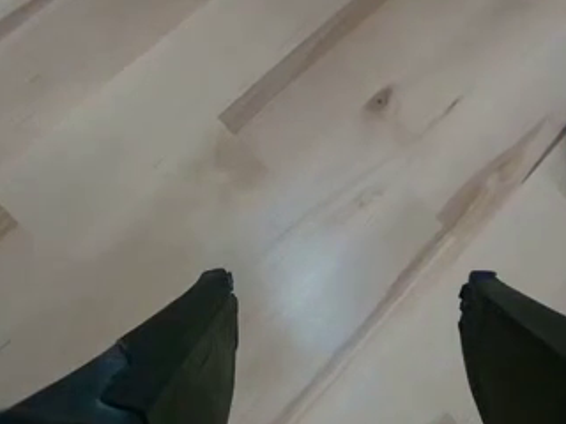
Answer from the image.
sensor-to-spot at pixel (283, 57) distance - 27.8 cm
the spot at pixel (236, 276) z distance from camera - 26.3 cm
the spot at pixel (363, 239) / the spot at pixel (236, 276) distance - 6.4 cm
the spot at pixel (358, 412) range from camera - 26.9 cm
